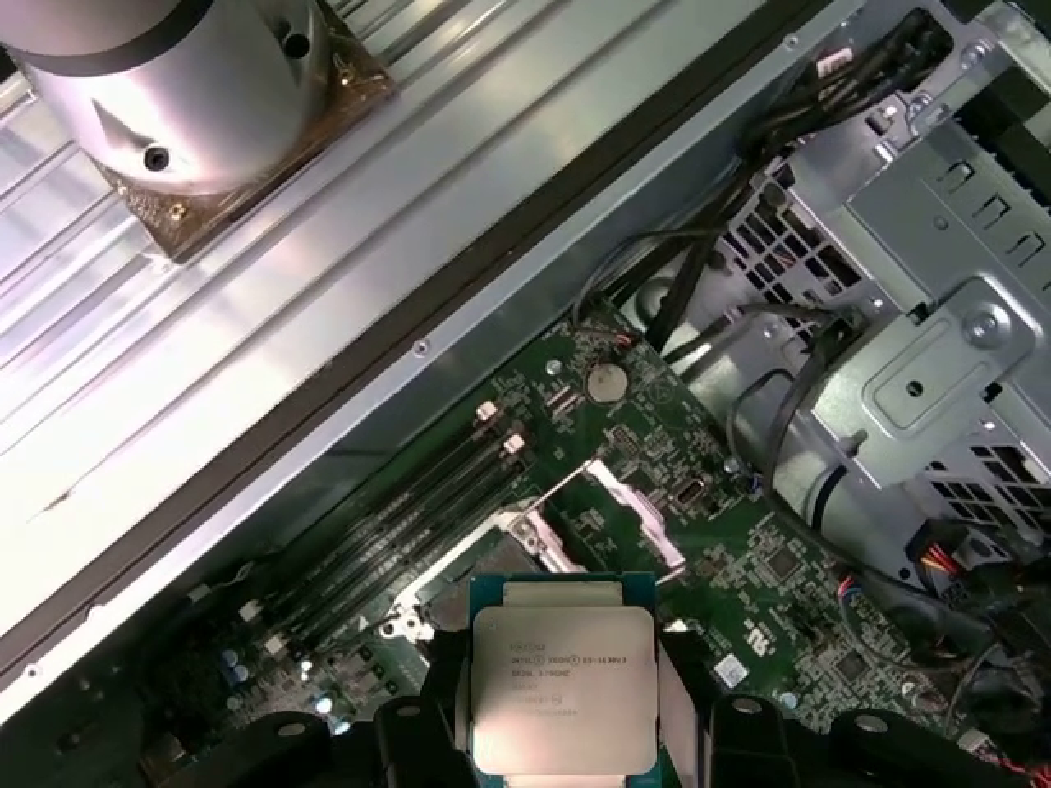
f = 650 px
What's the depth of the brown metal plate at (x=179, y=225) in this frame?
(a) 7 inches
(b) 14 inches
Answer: (b)
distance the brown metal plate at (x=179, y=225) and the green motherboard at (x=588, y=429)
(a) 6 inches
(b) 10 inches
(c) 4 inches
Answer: (b)
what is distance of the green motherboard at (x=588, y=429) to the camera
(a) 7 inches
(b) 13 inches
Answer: (b)
